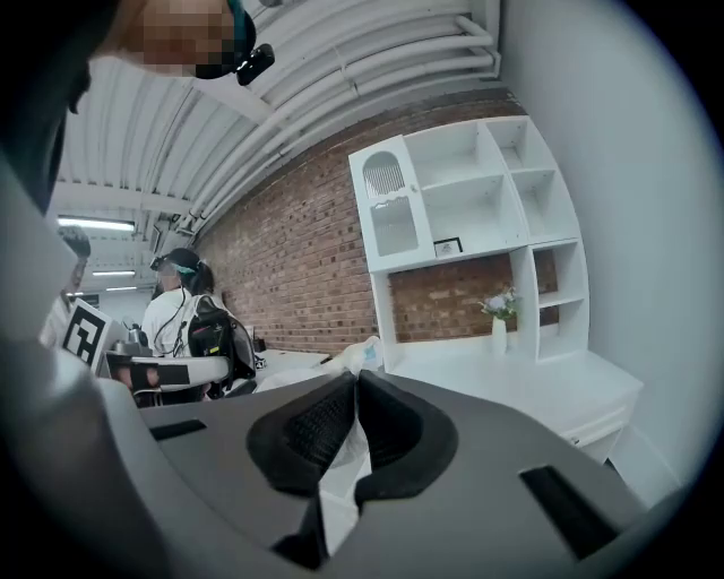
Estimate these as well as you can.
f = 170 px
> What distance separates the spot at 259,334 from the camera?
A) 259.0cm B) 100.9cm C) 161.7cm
C
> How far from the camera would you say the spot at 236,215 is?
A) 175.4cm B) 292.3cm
A
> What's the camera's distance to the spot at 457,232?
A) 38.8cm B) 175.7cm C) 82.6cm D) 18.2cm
C
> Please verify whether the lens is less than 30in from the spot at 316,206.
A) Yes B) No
B
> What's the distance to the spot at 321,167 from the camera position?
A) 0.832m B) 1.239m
B
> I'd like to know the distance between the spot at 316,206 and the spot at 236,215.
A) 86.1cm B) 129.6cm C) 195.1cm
B
